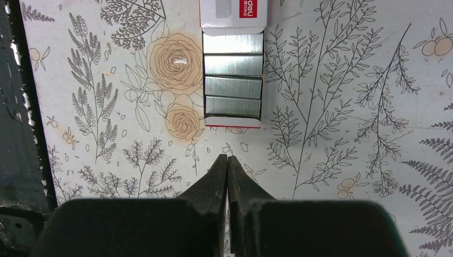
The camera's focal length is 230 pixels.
Width of the open tray at 233,122 greater than 2 cm? (Y/N)
Y
Estimate the camera's range to the staples at 233,75. Round it.
Roughly 15 cm
Depth estimate for the open tray at 233,122, please. Round it.
Roughly 16 cm
How long is the open tray at 233,122 in actual size? Round it.
Roughly 6 cm
